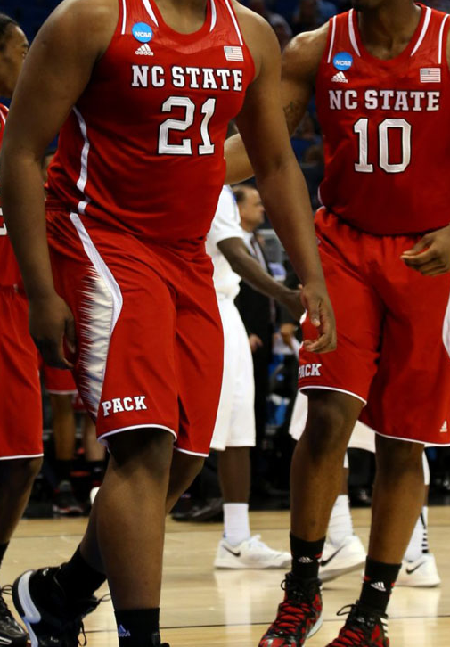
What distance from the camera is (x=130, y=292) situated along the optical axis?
332 centimetres

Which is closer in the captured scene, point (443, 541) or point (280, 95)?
point (280, 95)

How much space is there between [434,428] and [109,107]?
1457 millimetres

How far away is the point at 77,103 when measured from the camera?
342 cm

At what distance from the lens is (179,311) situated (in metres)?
3.46

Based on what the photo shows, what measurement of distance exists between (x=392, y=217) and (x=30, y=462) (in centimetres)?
135

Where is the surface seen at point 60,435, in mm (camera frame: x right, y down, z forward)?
(-1018, 690, 8821)

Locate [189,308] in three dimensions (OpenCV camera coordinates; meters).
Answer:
(-0.09, -0.04, 3.47)

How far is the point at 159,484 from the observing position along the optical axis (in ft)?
10.8

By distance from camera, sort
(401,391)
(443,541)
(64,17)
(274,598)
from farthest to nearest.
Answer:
(443,541) → (274,598) → (401,391) → (64,17)

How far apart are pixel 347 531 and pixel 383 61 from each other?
8.01 ft

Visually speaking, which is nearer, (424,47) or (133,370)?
(133,370)

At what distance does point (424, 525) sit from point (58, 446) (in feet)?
10.8

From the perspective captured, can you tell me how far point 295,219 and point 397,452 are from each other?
2.83 ft

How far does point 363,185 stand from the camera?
13.7 ft

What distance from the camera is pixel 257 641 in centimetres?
457

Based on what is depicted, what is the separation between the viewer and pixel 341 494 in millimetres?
6274

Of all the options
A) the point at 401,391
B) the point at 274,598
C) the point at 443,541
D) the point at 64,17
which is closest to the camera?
the point at 64,17

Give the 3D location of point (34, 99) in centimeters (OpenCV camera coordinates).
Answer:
(-44, -52, 329)

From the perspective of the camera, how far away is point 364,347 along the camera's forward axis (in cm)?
412

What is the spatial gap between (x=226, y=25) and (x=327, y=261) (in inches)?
36.8

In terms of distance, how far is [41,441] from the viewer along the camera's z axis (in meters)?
4.46

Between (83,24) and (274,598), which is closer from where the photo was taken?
(83,24)
